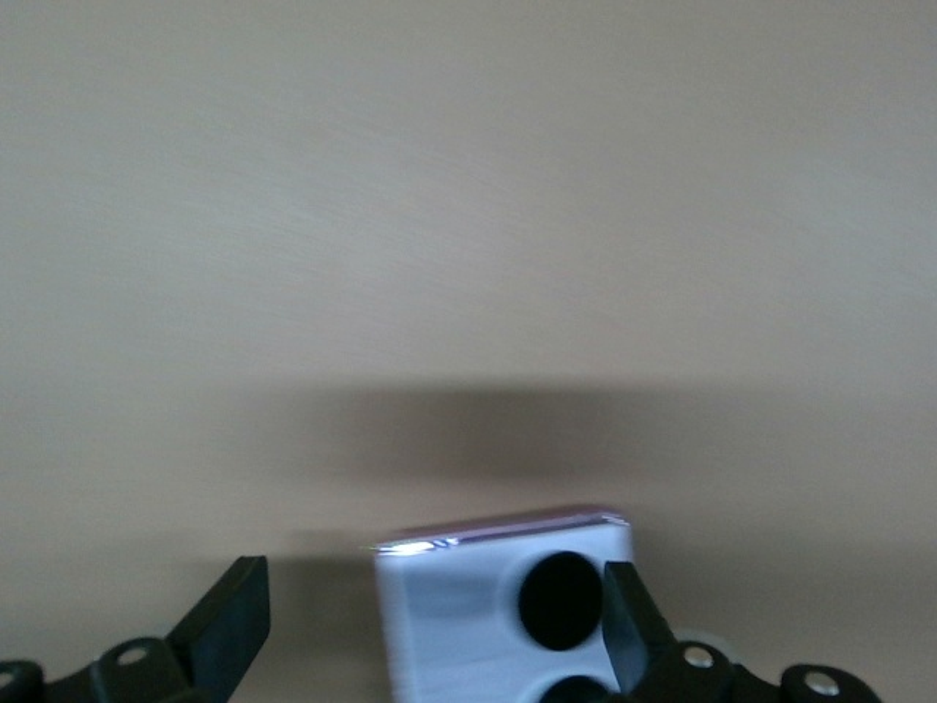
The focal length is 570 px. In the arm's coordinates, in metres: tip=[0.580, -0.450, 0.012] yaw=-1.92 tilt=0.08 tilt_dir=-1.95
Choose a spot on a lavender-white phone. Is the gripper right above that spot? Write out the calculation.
Lavender-white phone: pixel (491, 607)
Where the gripper would land: (437, 571)
Error right in the image ≈ 0.016 m
Error up in the image ≈ -0.011 m
Image right, in the arm's axes = (cos(yaw), sin(yaw)) = (cos(-1.92), sin(-1.92)) = (-0.342, -0.940)
Image up, in the arm's axes = (-sin(yaw), cos(yaw)) = (0.940, -0.342)
Move = error right × image right + error up × image up = 0.016 × (-0.342, -0.940) + (-0.011) × (0.940, -0.342) = (-0.016, -0.011) m
Goal = tip + move = (0.580, -0.450) + (-0.016, -0.011) = (0.564, -0.461) m
Distance to move = √((-0.016)² + (-0.011)²) = 0.019 m
Lined up (within 0.02 m)? 0.019 < 0.02, so yes
